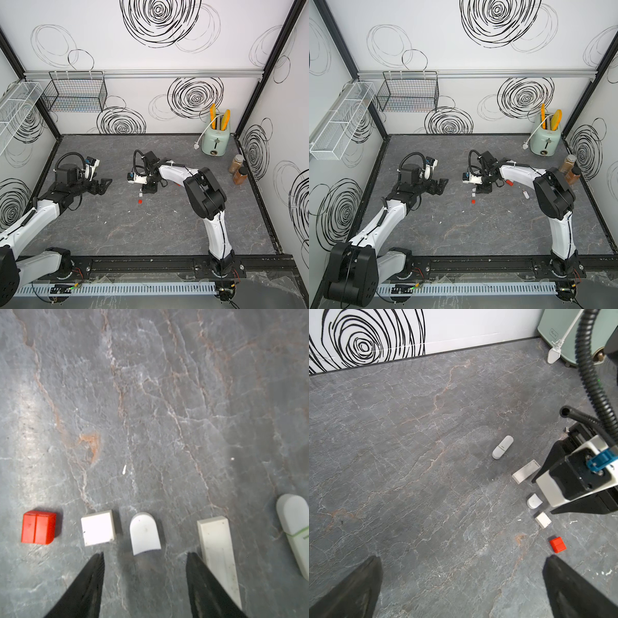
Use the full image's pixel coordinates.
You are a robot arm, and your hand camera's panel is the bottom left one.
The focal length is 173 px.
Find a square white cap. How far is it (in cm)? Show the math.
Pixel: (98, 528)
Edges: (82, 530), (114, 525)
Span in the image = √((114 − 82)² + (530 − 525)²) = 32 px
True span ≈ 1.9 cm
Depth = focal length × true span ÷ span in the image = 173 × 1.9 ÷ 32 = 10.3 cm
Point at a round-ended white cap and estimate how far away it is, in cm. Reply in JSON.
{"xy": [145, 533], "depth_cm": 10.5}
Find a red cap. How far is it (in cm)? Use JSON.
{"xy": [38, 528], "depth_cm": 10.2}
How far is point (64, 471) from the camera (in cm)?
11.0
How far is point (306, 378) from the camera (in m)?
0.12
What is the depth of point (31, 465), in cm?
10.9
